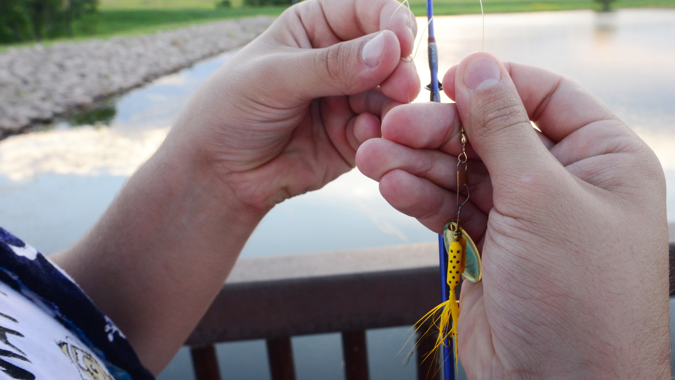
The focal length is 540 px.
the fishing lure at pixel [454, 264] aperture needed: 16 millimetres.
depth to the fishing lure at pixel [454, 264]: 207 millimetres.
the fishing lure at pixel [454, 264] major axis length: 85 millimetres.
